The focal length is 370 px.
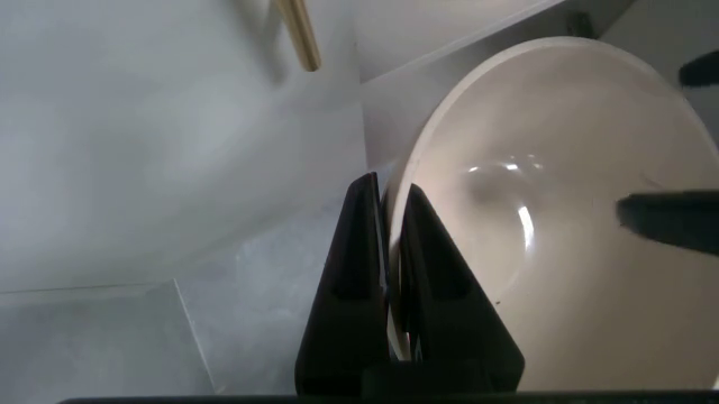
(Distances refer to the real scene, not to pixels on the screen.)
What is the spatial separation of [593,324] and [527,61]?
0.109m

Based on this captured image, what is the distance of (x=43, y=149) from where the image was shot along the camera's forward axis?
0.601 ft

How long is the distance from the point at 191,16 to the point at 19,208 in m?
0.177

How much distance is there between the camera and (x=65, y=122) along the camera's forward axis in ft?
0.566

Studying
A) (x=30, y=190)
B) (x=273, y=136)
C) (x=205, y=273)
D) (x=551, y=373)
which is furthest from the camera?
(x=205, y=273)

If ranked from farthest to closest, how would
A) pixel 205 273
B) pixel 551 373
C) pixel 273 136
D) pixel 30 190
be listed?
1. pixel 205 273
2. pixel 273 136
3. pixel 30 190
4. pixel 551 373

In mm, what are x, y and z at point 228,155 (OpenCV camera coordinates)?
(-101, -41, 287)

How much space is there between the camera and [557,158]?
161mm

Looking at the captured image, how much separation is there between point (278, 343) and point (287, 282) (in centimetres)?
10.8

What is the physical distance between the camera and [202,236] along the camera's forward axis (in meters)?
0.488

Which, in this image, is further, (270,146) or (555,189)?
(270,146)

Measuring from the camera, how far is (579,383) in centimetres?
14.0

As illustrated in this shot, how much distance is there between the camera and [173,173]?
274 mm

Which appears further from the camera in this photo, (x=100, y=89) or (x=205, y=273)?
(x=205, y=273)

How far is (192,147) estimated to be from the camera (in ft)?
0.822

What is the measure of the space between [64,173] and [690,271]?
12.08 inches

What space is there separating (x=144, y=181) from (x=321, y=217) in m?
0.417

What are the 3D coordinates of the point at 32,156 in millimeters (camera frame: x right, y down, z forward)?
(-165, -26, 185)

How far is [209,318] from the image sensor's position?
64.9 cm

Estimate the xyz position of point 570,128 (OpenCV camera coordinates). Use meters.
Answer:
(0.088, -0.033, 0.151)

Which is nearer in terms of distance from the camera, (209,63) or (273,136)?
(209,63)

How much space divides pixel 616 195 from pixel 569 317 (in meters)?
0.056

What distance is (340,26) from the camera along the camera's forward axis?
0.208 meters
